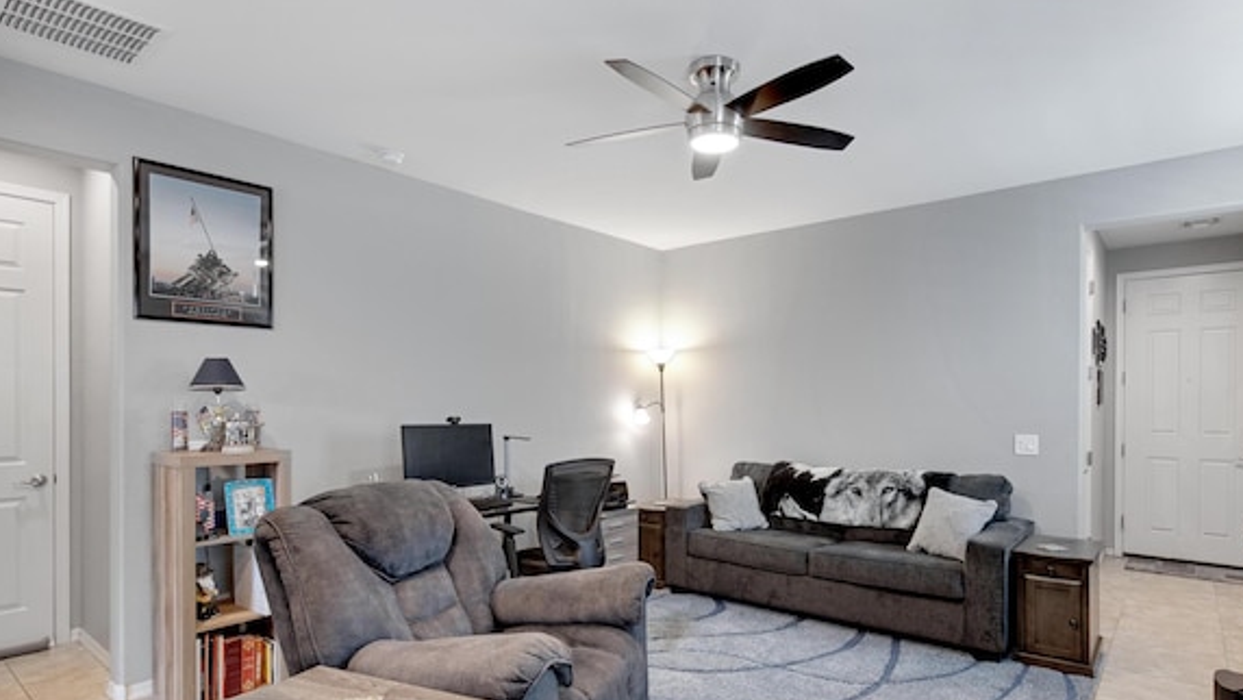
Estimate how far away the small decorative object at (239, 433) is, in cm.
323.2
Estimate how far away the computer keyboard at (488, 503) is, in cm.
412.1
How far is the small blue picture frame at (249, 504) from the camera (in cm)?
309.2
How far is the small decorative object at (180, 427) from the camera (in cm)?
309.2
